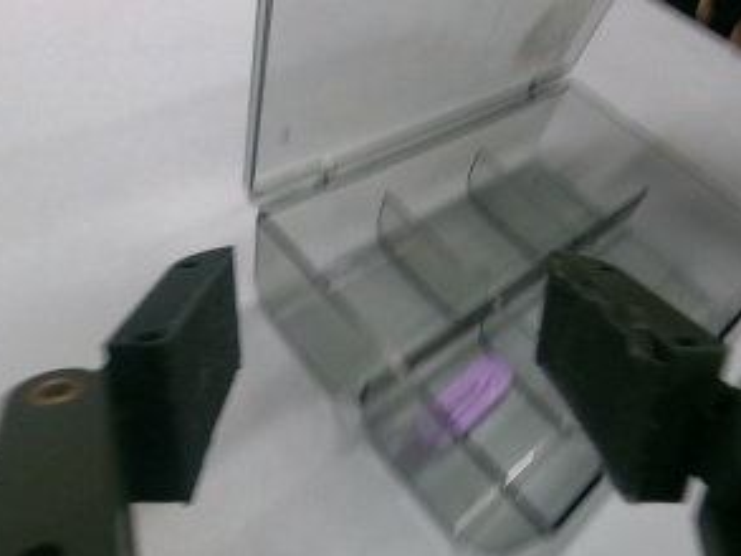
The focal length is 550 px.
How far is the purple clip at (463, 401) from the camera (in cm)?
19.2
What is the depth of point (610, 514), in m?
0.19
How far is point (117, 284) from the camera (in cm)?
20.0
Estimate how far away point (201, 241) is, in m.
0.22
